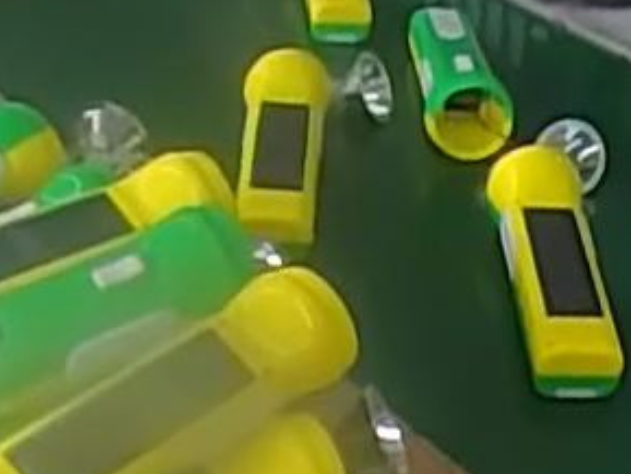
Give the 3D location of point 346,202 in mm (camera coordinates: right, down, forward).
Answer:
(21, -23, 935)

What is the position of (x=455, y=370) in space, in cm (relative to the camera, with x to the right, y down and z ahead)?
(8.3, 7.9, 82.3)

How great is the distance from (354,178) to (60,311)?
0.389m

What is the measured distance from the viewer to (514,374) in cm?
79.2

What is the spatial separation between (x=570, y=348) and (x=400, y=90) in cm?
29.6

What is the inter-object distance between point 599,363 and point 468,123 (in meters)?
0.259

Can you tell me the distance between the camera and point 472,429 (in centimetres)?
81.1

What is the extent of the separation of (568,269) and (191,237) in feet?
0.674

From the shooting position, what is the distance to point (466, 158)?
34.16 inches

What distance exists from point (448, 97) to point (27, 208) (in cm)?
30.5

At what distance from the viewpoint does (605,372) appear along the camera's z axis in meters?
0.648

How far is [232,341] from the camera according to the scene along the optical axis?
534 millimetres

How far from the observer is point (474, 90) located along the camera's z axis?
2.807 ft

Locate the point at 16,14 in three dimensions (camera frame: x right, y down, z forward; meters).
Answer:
(-0.246, -0.184, 1.201)

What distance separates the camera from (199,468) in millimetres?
514

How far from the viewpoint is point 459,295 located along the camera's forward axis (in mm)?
844

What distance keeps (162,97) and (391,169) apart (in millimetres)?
448

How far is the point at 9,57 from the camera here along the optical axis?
123.6 centimetres
